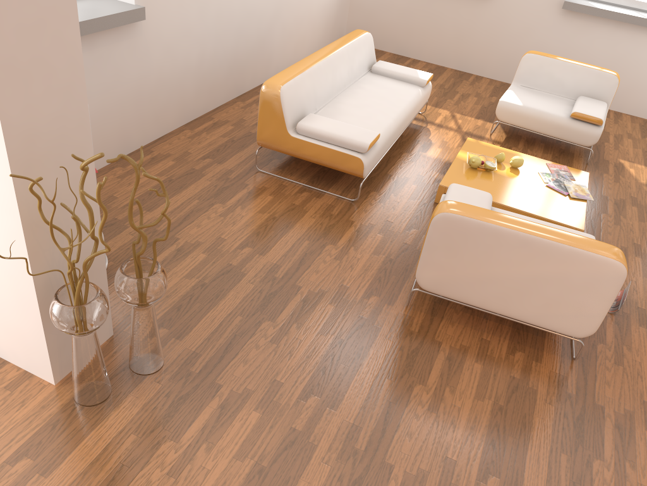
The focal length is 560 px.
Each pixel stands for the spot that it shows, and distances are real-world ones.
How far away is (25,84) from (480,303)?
2.19m

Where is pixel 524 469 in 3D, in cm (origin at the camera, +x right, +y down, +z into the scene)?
(83, 93, 231)

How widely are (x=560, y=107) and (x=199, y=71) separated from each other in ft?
10.5

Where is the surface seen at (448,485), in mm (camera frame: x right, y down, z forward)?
(492, 951, 2200)

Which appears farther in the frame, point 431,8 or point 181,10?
point 431,8

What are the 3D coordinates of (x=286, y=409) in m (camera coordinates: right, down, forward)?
(-0.16, 0.71, 2.39)

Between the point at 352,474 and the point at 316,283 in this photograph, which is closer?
the point at 352,474

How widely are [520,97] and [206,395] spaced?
162 inches

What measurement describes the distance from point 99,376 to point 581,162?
444 cm

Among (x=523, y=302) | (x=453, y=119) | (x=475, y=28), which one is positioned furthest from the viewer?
(x=475, y=28)

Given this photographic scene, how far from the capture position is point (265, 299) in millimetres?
2949

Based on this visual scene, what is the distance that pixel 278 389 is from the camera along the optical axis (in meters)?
2.48

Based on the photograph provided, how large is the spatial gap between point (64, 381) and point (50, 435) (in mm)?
264

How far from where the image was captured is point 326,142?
380cm

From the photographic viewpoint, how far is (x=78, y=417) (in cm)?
222

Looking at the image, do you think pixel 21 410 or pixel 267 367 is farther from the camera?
pixel 267 367

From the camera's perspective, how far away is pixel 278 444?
225 centimetres

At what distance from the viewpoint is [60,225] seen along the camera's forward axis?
2048mm

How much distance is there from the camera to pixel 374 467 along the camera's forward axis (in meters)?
2.22

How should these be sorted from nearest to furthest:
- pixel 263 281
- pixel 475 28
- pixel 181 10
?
pixel 263 281
pixel 181 10
pixel 475 28

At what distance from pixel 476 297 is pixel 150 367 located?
1.60 meters

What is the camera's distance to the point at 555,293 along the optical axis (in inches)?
105

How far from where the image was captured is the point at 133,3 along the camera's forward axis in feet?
11.8
